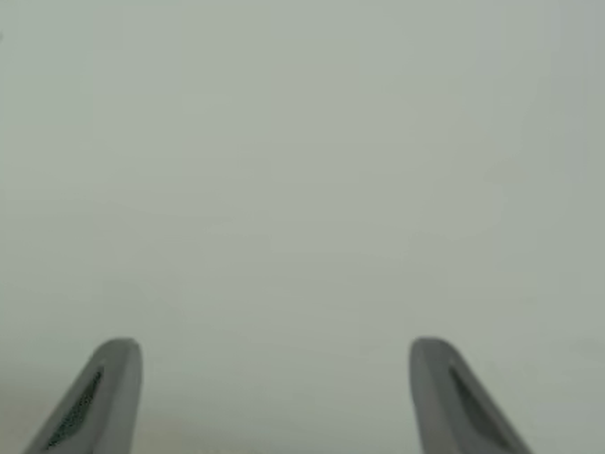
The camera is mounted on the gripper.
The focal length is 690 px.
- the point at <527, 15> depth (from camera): 0.52 m.
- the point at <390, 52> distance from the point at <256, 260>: 0.21 m.
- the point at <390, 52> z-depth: 0.55 m.
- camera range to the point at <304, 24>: 0.56 m.
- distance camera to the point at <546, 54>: 0.52 m.
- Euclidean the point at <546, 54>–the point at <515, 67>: 0.02 m.
